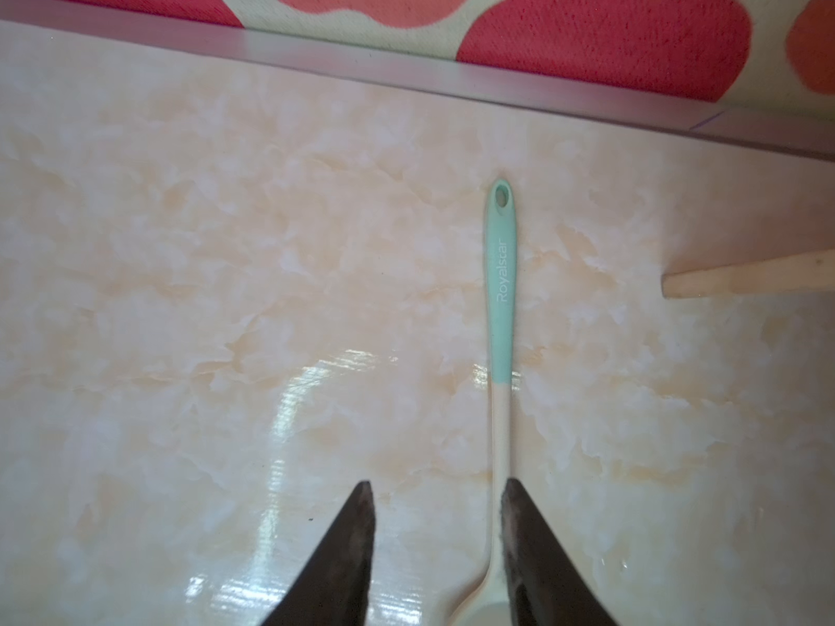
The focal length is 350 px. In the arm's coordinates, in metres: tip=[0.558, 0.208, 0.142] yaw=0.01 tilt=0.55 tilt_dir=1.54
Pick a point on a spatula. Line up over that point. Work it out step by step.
Spatula: pixel (500, 303)
Where the gripper would land: (430, 408)
Gap right in the image ≈ 0.042 m
Gap up in the image ≈ 0.060 m
Image right, in the arm's axes = (cos(yaw), sin(yaw)) = (cos(0.01), sin(0.01)) = (1.000, 0.010)
Image up, in the arm's axes = (-sin(yaw), cos(yaw)) = (-0.010, 1.000)
Move = gap right × image right + gap up × image up = 0.042 × (1.000, 0.010) + 0.060 × (-0.010, 1.000) = (0.041, 0.060) m
Goal = tip + move = (0.558, 0.208) + (0.041, 0.060) = (0.599, 0.268) m
Length of the move = √(0.041² + 0.060²) = 0.073 m
Lined up before moving (within 0.02 m)? 0.073 ≥ 0.02, so no
